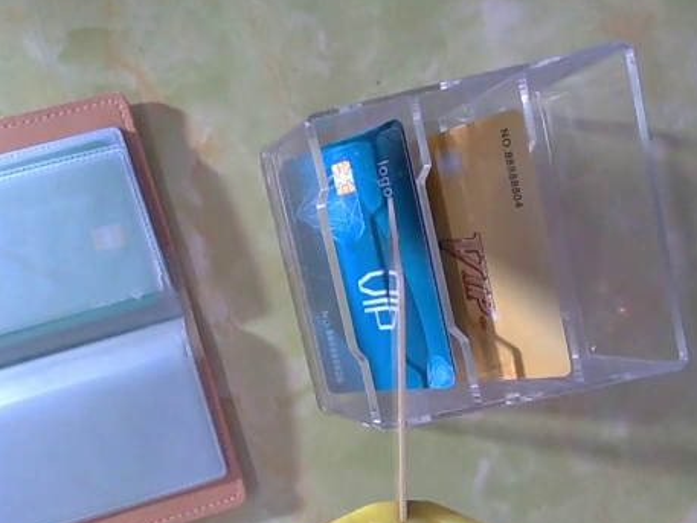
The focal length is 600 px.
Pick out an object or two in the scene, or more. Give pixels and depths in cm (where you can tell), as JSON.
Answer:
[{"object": "thin pale strip", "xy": [401, 459]}, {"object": "box", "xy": [603, 224], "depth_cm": 24.2}]

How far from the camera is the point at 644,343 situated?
0.797 ft

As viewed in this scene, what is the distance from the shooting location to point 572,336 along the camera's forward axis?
0.182m

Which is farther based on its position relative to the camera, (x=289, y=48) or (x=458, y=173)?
(x=289, y=48)

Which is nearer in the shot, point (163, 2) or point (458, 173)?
point (458, 173)

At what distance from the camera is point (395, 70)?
23.6 cm

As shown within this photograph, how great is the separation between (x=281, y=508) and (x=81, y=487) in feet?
0.241

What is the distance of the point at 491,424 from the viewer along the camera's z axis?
0.238 meters

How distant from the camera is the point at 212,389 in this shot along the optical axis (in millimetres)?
225

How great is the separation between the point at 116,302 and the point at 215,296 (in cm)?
3.5

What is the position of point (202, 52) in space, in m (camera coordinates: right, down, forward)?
(-0.054, -0.078, 0.231)

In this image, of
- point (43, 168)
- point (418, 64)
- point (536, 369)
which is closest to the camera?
point (536, 369)

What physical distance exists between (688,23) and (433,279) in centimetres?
16.7

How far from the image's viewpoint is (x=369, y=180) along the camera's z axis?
0.199 metres

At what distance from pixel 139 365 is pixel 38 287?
0.043m

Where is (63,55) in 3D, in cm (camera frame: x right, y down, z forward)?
(-10.3, -7.4, 22.7)

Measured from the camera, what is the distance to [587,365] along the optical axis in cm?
18.7

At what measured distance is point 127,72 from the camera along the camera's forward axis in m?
0.229
